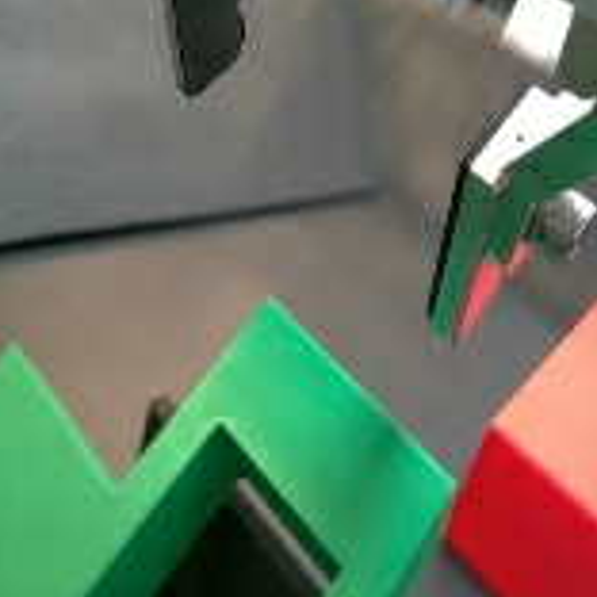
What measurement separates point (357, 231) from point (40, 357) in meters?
0.305

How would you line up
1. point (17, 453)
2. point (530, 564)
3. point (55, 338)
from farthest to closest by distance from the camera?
point (55, 338) → point (530, 564) → point (17, 453)

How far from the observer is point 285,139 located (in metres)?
0.493

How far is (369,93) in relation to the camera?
2.002 feet

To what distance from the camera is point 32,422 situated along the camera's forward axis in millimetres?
156

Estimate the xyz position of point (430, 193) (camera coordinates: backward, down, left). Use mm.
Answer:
(-578, -76, -127)

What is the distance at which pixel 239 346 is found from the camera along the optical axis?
158 mm

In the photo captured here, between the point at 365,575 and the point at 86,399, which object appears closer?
the point at 365,575

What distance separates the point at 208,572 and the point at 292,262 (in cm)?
25.7

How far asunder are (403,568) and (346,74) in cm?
50.3

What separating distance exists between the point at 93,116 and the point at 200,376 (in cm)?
14.3

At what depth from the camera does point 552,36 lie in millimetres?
573

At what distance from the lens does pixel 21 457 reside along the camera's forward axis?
15.2 centimetres

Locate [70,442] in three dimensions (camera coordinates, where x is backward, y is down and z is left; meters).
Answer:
(-0.152, 0.028, 0.058)

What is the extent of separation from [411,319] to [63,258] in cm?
23.8

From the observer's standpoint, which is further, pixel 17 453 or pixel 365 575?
pixel 17 453

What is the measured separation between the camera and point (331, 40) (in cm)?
57.5

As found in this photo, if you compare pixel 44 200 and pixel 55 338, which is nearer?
pixel 55 338

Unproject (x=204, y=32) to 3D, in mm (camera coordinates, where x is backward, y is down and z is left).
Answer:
(-155, -52, 24)

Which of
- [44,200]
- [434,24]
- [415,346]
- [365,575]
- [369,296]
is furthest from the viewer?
[434,24]

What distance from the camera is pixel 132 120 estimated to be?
1.222 ft

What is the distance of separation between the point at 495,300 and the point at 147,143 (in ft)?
1.019

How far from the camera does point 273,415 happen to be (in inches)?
5.84
